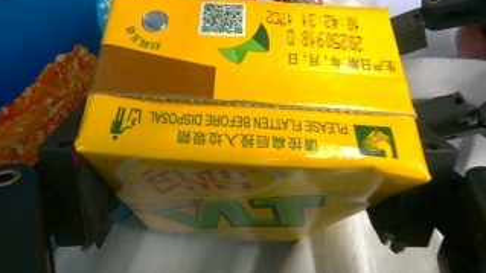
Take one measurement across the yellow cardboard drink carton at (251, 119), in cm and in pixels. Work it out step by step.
Actual size: about 6.6 cm
Edges: (86, 108), (416, 130)
Apparent size = sqrt((416 - 86)^2 + (130 - 108)^2) = 331 px
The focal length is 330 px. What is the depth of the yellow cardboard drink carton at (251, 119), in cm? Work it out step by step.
Distance from the camera = focal length * actual size / apparent size = 330 * 6.6 / 331 = 6.6 cm
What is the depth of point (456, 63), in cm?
15.5
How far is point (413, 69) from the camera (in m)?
0.164
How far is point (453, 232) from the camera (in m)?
0.067
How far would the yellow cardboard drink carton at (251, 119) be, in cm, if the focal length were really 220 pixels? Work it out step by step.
Distance from the camera = focal length * actual size / apparent size = 220 * 6.6 / 331 = 4.4 cm
